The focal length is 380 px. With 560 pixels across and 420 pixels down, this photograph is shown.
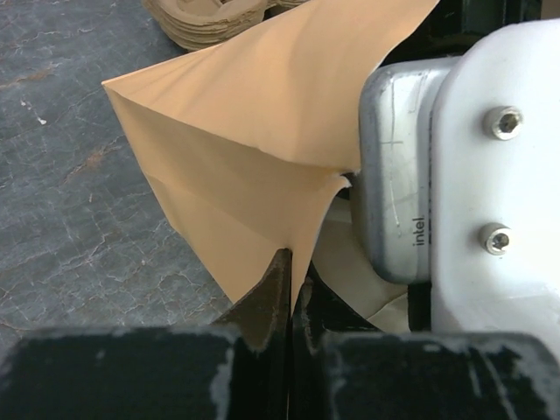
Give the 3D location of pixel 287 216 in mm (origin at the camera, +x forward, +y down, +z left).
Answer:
(137, 2, -3)

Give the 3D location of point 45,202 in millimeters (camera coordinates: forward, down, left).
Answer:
(320, -6, 193)

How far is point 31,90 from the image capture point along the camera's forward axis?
350mm

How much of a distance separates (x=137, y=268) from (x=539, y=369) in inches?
12.52

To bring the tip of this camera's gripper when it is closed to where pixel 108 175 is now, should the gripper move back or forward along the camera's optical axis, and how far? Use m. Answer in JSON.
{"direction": "forward", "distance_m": 0.188}

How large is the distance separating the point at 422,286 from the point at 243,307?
0.04 metres

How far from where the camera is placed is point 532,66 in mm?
58

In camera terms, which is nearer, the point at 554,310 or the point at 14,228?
the point at 554,310

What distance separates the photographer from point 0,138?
1.084 feet

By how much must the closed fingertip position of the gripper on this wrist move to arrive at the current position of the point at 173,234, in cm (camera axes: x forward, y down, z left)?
(18.0, 0.2, 9.6)

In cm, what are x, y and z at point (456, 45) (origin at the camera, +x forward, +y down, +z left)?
(10.0, -4.5, -4.8)

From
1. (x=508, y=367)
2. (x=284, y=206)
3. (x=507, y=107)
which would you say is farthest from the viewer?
(x=284, y=206)

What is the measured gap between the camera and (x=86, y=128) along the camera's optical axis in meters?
0.35

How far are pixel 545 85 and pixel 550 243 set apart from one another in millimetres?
27

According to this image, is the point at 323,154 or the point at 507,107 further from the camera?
the point at 323,154

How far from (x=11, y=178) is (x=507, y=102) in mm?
368

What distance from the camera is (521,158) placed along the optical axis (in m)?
0.06

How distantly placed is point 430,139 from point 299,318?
0.05 meters

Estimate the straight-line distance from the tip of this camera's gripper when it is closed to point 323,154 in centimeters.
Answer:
5.5

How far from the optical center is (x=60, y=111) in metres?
0.35

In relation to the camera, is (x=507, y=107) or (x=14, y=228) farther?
(x=14, y=228)

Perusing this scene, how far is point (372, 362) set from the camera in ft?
0.10

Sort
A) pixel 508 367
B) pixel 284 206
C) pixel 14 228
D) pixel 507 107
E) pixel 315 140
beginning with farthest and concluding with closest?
pixel 14 228 > pixel 284 206 > pixel 315 140 > pixel 507 107 > pixel 508 367

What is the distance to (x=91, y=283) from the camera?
1.001ft

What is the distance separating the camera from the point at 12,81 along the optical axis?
1.145 ft

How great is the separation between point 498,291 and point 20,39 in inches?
17.56

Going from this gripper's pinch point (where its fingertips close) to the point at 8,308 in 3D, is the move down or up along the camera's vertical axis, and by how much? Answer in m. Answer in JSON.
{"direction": "down", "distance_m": 0.054}
